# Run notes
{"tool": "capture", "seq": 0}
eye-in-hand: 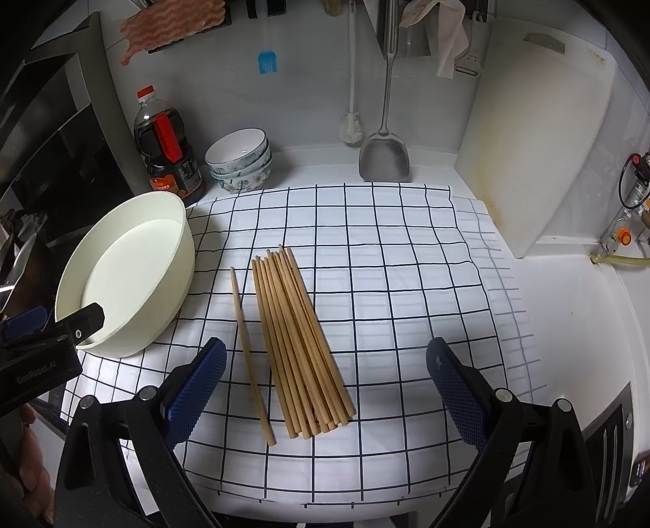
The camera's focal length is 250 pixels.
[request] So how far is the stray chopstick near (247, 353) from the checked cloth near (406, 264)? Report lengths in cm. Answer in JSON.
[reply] {"result_cm": 23.6}
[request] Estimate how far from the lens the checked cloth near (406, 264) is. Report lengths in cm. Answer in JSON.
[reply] {"result_cm": 33.3}
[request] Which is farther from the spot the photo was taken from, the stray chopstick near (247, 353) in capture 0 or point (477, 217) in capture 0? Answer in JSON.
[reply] {"result": "point (477, 217) in capture 0"}
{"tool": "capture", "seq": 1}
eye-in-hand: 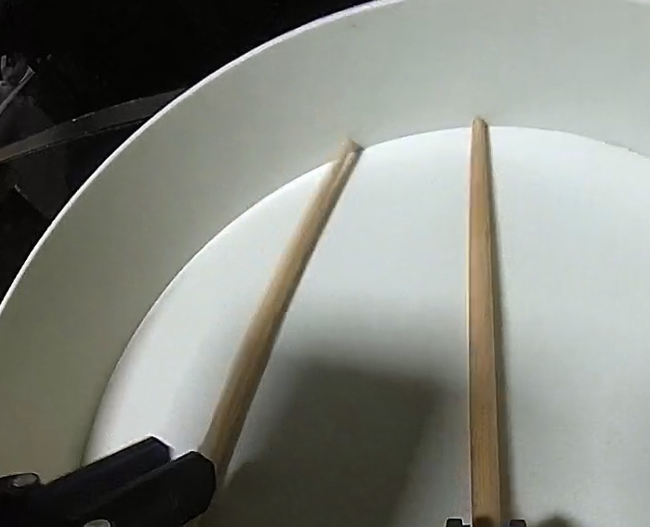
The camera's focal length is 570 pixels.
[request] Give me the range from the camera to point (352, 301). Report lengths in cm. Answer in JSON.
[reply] {"result_cm": 18.3}
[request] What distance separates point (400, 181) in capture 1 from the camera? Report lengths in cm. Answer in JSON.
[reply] {"result_cm": 20.6}
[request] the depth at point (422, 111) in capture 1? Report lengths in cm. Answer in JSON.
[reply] {"result_cm": 20.7}
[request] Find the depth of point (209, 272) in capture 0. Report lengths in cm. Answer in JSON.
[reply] {"result_cm": 33.6}
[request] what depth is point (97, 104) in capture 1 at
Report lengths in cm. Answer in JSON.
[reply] {"result_cm": 48.7}
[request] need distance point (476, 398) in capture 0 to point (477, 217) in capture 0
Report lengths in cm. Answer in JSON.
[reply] {"result_cm": 40.4}
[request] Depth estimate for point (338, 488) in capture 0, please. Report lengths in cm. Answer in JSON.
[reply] {"result_cm": 17.9}
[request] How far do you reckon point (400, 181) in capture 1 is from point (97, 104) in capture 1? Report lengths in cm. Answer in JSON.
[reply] {"result_cm": 39.0}
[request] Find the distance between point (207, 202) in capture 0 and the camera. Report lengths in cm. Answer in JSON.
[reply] {"result_cm": 41.5}
